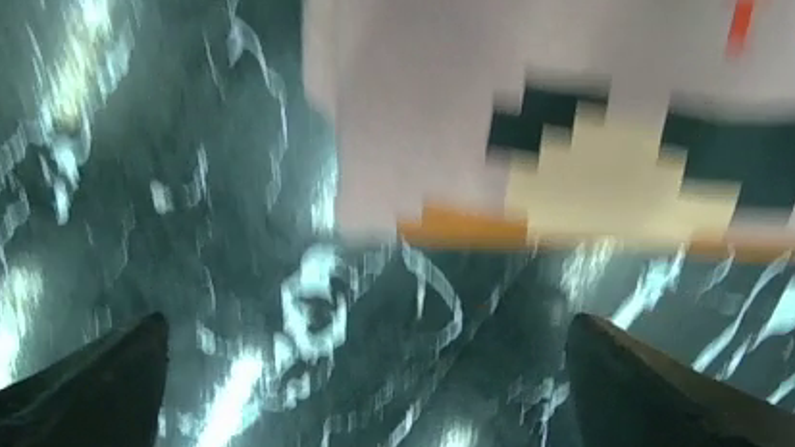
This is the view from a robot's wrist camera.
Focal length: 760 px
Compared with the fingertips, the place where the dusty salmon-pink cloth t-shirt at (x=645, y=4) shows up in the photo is higher.
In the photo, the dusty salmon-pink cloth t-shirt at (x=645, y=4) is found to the right of the gripper.
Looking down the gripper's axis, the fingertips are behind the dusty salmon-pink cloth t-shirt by 2.5 inches.
